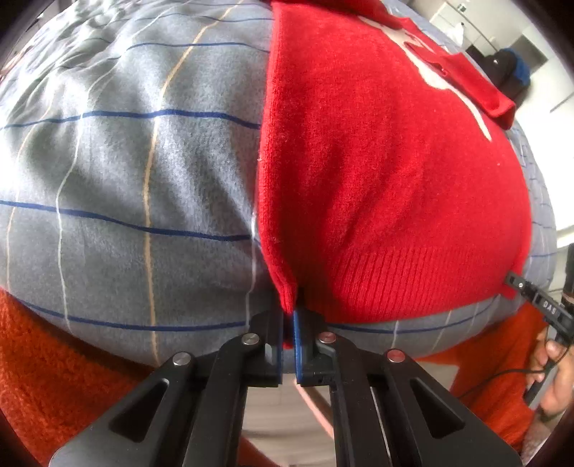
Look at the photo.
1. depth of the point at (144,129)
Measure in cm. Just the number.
7.7
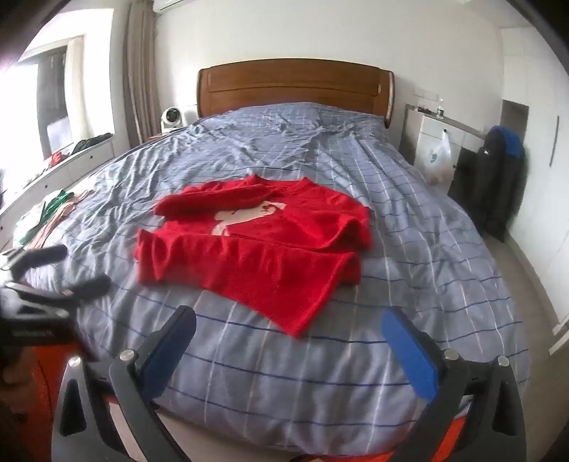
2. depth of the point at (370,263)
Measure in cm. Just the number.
31.0
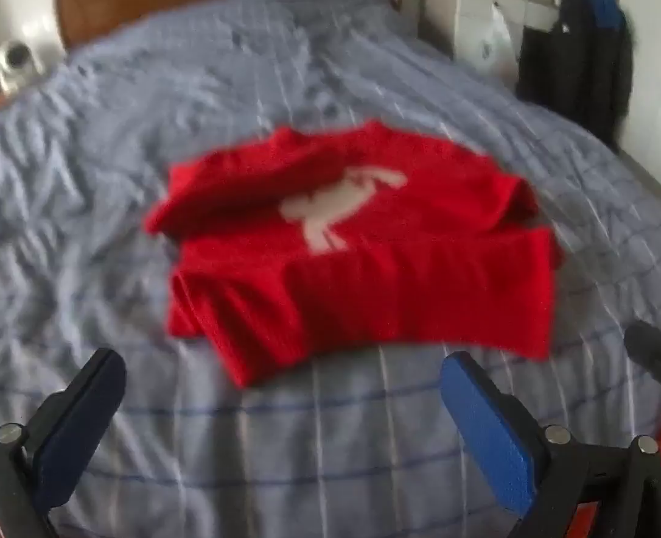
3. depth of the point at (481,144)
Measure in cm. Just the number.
46.5
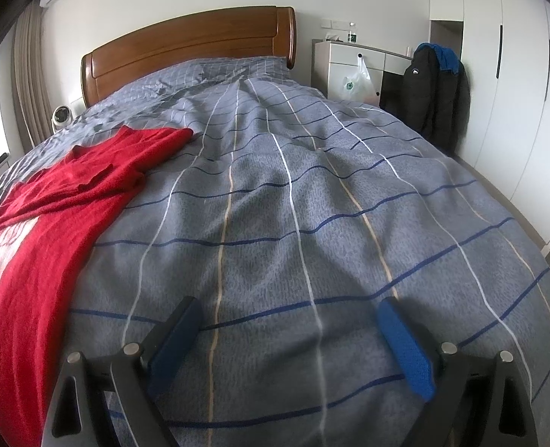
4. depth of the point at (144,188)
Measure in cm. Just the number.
18.2
